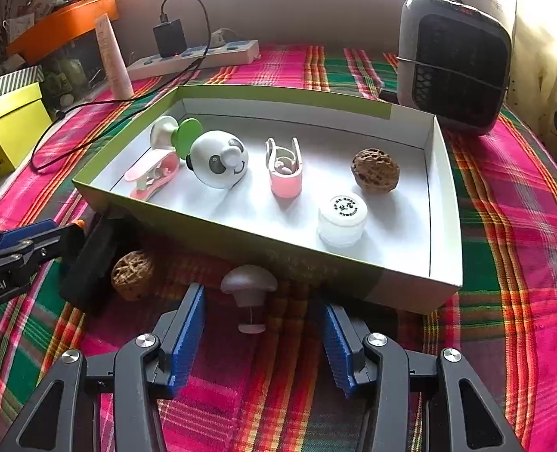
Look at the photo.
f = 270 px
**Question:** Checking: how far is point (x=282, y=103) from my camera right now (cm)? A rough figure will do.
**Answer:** 21

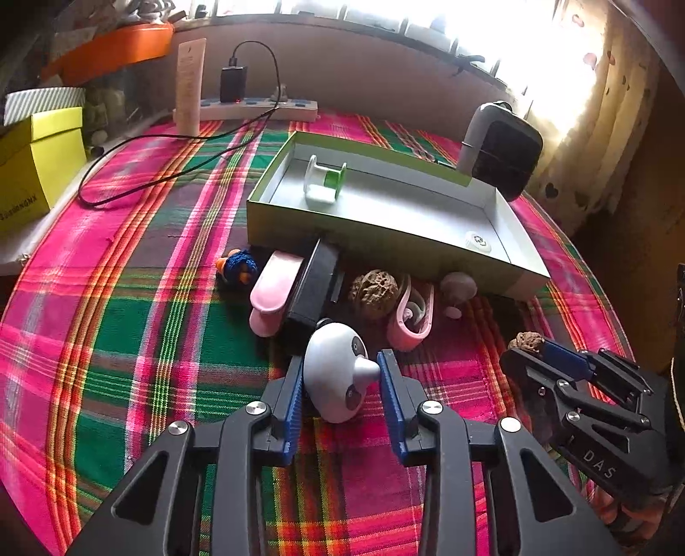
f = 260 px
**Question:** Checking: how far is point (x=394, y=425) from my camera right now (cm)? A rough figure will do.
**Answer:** 8

